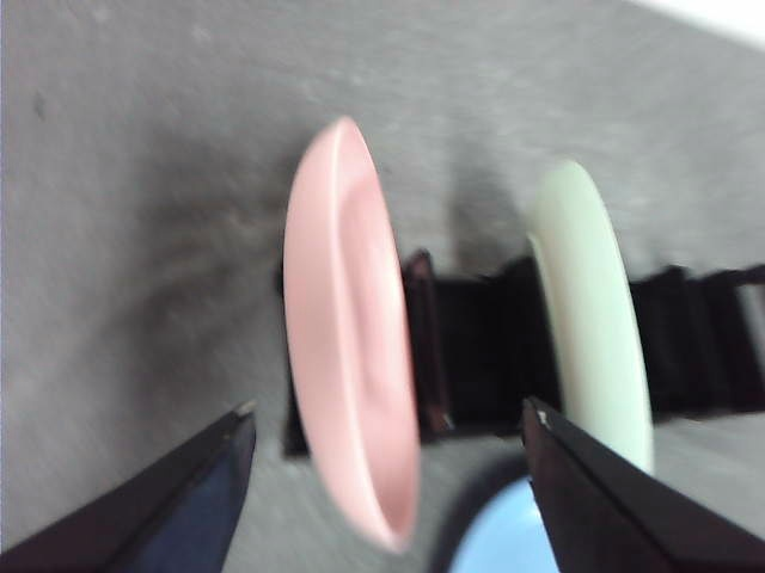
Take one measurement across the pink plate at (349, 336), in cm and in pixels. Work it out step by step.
Physical span ≈ 17.3 cm
Opposite edges: (326, 129), (369, 539)
Span in pixels = sqrt((369 - 326)^2 + (539 - 129)^2) = 412 px
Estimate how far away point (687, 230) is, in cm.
54.6
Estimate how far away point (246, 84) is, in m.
0.408
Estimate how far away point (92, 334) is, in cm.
31.6
